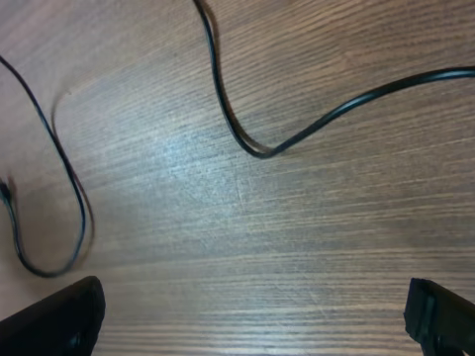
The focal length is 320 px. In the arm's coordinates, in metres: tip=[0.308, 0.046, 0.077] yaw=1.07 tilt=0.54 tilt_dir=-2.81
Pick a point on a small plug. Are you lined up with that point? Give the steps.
Small plug: pixel (2, 188)
Where the gripper would land: (326, 229)
Gap right in the image ≈ -0.311 m
Gap up in the image ≈ 0.006 m
Image right, in the arm's axes = (cos(yaw), sin(yaw)) = (cos(1.07), sin(1.07)) = (0.480, 0.877)
Image up, in the arm's axes = (-sin(yaw), cos(yaw)) = (-0.877, 0.480)
Move = gap right * image right + gap up * image up = -0.311 * (0.480, 0.877) + 0.006 * (-0.877, 0.480) = (-0.155, -0.270) m
Goal = tip + move = (0.308, 0.046) + (-0.155, -0.270) = (0.153, -0.224) m
Distance to move = sqrt((-0.155)^2 + (-0.270)^2) = 0.311 m
Lined up (within 0.02 m)? 0.311 >= 0.02, so no
